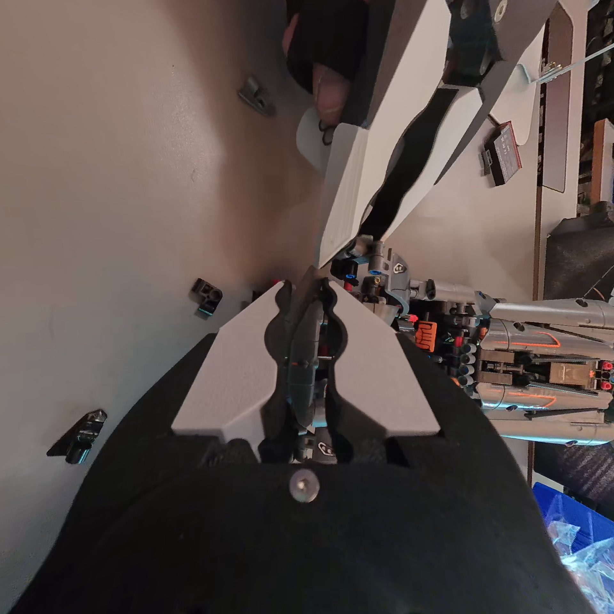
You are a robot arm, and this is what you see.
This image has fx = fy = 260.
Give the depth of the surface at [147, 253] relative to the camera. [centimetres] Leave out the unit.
13.1
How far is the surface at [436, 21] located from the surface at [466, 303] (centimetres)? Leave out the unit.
17.5
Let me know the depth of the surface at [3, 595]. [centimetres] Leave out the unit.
11.1
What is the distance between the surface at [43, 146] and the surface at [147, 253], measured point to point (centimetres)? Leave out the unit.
5.6
